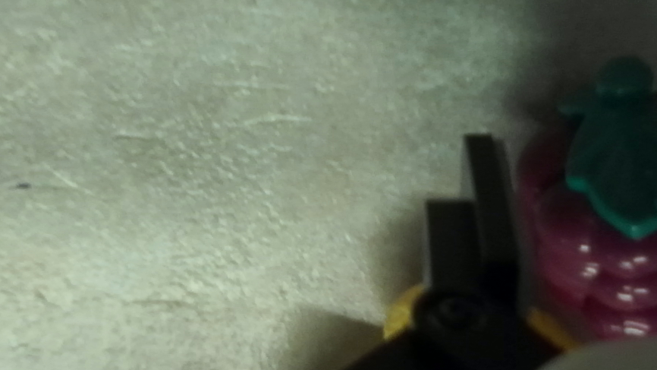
1. Estimate the camera's range to the purple toy grapes at (637, 260). (in cm) A rough figure will do.
15 cm
2. the spot at pixel (104, 108) further from lens than the spot at pixel (446, 270)
(Y/N)
Y
3. does the camera sit more than 40 cm from the spot at pixel (263, 194)
(Y/N)
N
4. How far apart, point to point, are the spot at pixel (452, 86) and the spot at pixel (529, 201), in cm? A rough figure will do.
3 cm
5. Depth to the spot at pixel (529, 201), please. (in cm) A rough figure will do.
17 cm
6. What is the depth value of the spot at pixel (87, 90), in cm? A rough figure will do.
17 cm
